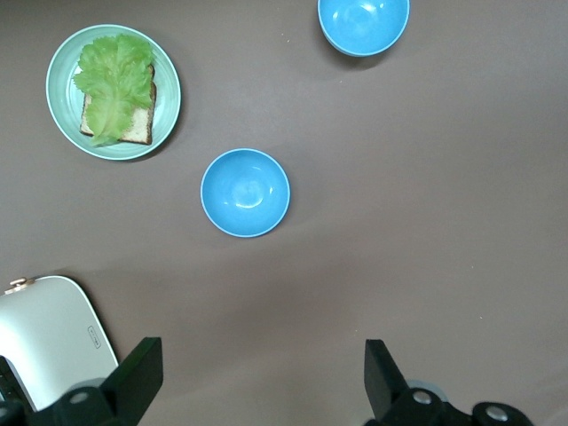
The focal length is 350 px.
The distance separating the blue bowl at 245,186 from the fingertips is 0.413 metres.
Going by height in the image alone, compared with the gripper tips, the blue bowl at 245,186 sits higher.
